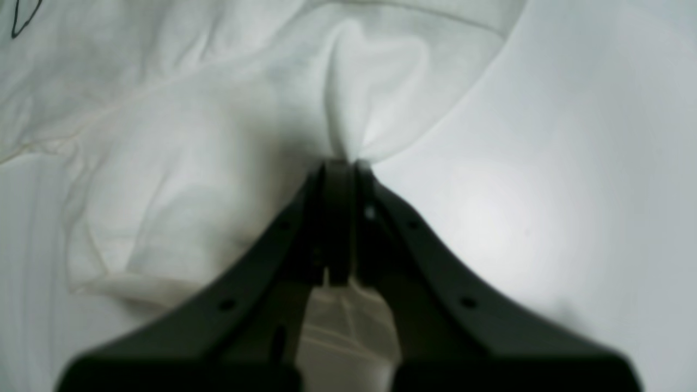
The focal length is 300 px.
Query: The spot at pixel (628, 118) closer than 20 centimetres to the lens?
(1) Yes (2) No
Result: 1
Query: At what distance from the camera does the spot at pixel (219, 299) appear?
(1) 2.9 centimetres (2) 6.0 centimetres (3) 1.4 centimetres (4) 0.7 centimetres
Result: 2
Query: The spot at pixel (26, 48) and the spot at pixel (607, 104): which is further from the camera?
(1) the spot at pixel (607, 104) (2) the spot at pixel (26, 48)
Result: 2
